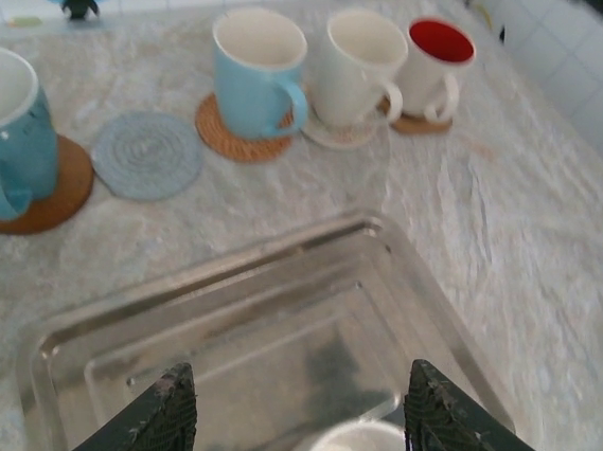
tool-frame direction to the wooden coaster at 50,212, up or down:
down
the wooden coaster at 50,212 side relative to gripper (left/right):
left
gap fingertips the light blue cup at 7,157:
289 millimeters
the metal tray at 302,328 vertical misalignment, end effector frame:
down: 160 millimeters
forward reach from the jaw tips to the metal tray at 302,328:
215 millimeters
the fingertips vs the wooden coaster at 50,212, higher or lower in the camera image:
lower
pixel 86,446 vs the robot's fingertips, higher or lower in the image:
lower
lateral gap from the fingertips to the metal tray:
right: 4 millimeters
